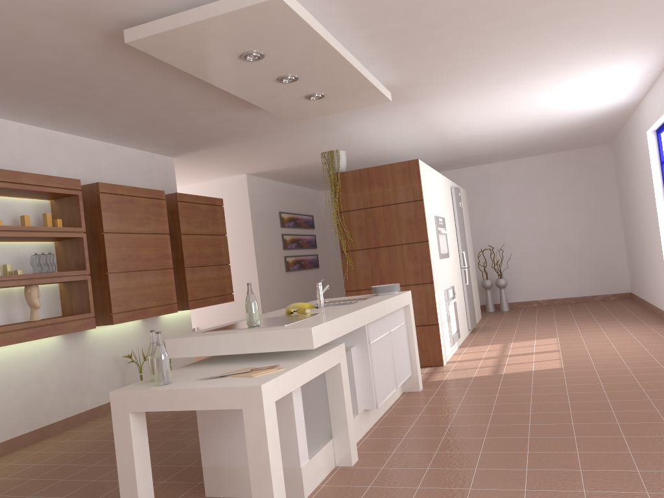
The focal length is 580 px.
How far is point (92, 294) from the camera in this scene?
4.60 meters

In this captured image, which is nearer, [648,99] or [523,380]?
[523,380]

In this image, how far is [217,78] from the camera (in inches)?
146

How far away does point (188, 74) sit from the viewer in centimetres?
396

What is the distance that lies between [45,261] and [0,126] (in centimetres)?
111

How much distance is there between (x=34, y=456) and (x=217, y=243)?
2998mm

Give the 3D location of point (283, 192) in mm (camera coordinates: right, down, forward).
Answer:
(-776, -911, 9235)

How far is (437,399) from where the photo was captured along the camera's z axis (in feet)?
14.0

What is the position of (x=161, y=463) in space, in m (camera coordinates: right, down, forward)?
(-1.03, 1.30, 3.49)

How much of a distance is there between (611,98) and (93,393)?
592cm

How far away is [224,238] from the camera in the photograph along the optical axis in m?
6.62

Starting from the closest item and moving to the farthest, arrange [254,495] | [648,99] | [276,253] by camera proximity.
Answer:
[254,495] < [648,99] < [276,253]

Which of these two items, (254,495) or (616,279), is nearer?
(254,495)

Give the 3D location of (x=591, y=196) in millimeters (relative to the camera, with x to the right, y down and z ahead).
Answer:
(4211, -846, 9324)

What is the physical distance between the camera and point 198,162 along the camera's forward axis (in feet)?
22.7

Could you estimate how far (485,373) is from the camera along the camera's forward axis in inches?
195

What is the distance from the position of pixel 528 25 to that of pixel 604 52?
44.7 inches

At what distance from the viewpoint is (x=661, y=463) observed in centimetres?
263

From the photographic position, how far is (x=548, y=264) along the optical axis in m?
9.56

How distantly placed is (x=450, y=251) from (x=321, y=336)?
4289mm

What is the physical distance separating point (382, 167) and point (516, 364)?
7.31 feet

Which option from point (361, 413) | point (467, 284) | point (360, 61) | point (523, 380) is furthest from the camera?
point (467, 284)

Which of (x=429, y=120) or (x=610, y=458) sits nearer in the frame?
(x=610, y=458)
